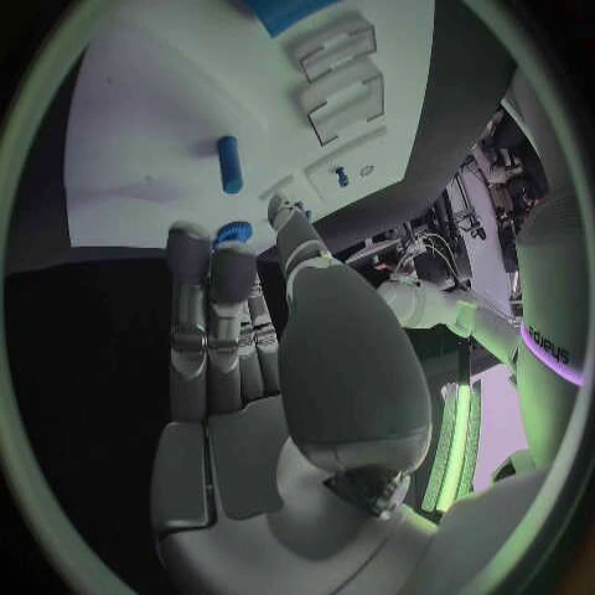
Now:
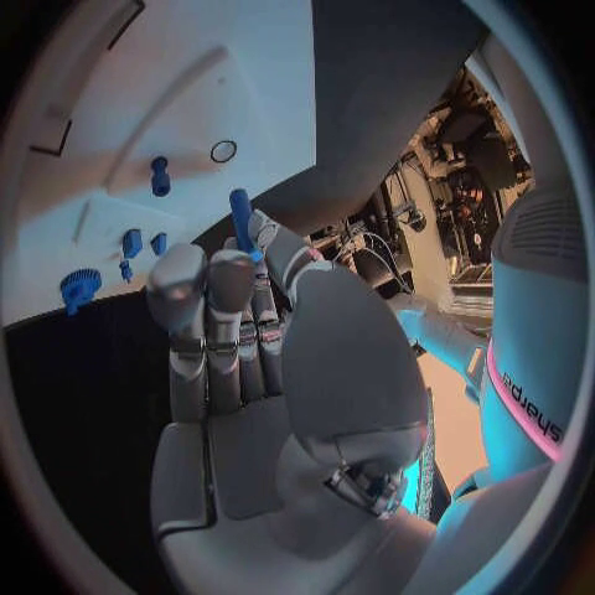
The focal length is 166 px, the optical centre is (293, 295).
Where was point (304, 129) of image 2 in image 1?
[401, 160]
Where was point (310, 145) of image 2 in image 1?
[401, 168]
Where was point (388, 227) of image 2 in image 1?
[449, 230]
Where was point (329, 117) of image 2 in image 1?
[414, 153]
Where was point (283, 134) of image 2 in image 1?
[391, 162]
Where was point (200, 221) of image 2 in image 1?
[327, 207]
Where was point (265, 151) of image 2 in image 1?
[380, 171]
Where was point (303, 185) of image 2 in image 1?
[390, 191]
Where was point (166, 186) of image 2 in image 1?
[344, 181]
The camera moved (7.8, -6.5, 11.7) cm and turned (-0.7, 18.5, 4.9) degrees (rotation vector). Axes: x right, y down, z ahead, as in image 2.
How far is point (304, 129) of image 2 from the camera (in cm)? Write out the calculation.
Match in image 1: (401, 160)
Lens distortion: too large to triangulate
Estimated depth ≈ 13.1 cm
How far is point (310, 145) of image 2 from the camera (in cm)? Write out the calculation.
Match in image 1: (401, 168)
Lens distortion: too large to triangulate
Estimated depth ≈ 15.9 cm
